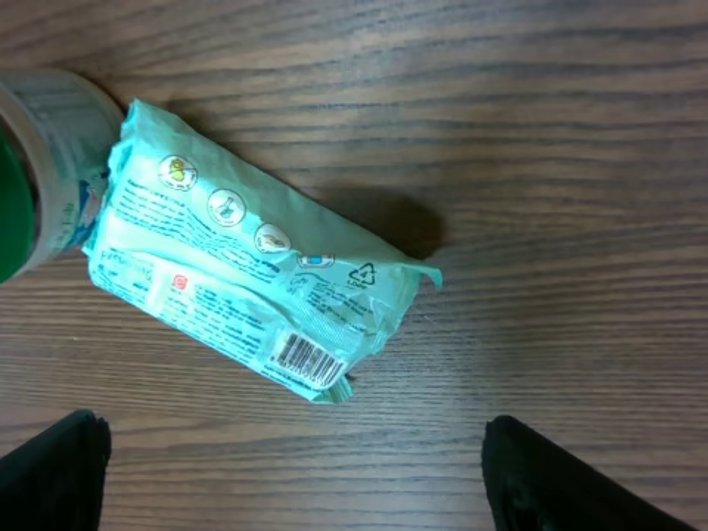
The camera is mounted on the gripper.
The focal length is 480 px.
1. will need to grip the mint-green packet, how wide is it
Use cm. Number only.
6.8
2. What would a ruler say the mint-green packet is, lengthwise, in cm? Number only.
11.6
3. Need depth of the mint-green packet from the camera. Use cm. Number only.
16.6
